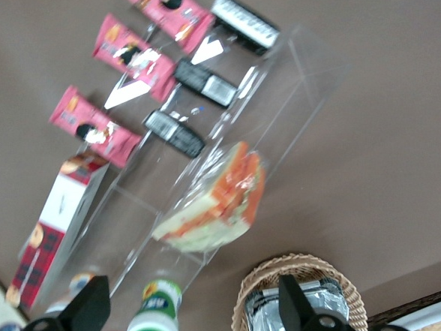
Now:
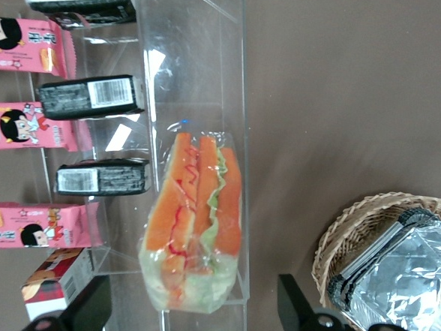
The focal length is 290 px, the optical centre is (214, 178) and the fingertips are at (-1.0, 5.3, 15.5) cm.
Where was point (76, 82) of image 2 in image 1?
[205, 71]
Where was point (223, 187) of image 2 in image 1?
[254, 189]
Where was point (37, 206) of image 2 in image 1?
[103, 115]
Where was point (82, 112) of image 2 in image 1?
[195, 89]
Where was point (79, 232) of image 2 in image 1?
[118, 150]
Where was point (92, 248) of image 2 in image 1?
[113, 166]
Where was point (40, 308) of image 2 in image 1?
[66, 181]
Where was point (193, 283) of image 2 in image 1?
[205, 229]
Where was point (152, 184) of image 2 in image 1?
[204, 157]
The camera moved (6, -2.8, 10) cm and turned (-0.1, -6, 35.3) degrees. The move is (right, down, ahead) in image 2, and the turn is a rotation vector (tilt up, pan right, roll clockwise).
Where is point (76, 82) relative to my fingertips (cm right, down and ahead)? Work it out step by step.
Same point in image 1: (205, 71)
Lens distortion: small
Without the rotation = (205, 71) rotated by (0.1, 6, -35.3) degrees = (174, 87)
Parallax in x = 174 - 76 = 98 px
Pixels from centre = 174 - 214 = -40 px
Depth = (focal length · move right - pixels from centre · move ahead) / parallax = (290 · 6 - (-40) · 10) / 98 = (1740 - (-400)) / 98 = 2140 / 98 = 21.8 cm
Right of the camera ≈ -10.5 cm
Down from the camera ≈ -7.3 cm
From the fingertips = (right, down, depth) - fingertips = (-10.5, -7.3, 21.8) - (-1.0, 5.3, 15.5) = (-9.5, -12.6, 6.3) cm
Would closing now pinch that exact spot? no
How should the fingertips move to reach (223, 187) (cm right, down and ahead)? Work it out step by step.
Same point in image 1: (254, 189)
Lens distortion: small
Without the rotation = (254, 189) rotated by (0.1, 6, -35.3) degrees = (282, 154)
Parallax in x = 282 - 223 = 59 px
Pixels from centre = 282 - 214 = 68 px
Depth = (focal length · move right - pixels from centre · move ahead) / parallax = (290 · 6 - 68 · 10) / 59 = (1740 - 680) / 59 = 1060 / 59 = 18.0 cm
Right of the camera = (x - centre x) · depth / focal length = (223 - 214) · 18.0 / 290 = 0.6 cm
Down from the camera = (y - centre y) · depth / focal length = (187 - 178) · 18.0 / 290 = 0.6 cm
From the fingertips = (right, down, depth) - fingertips = (0.6, 0.6, 18.0) - (-1.0, 5.3, 15.5) = (1.6, -4.7, 2.5) cm
Would closing now pinch that exact spot? no
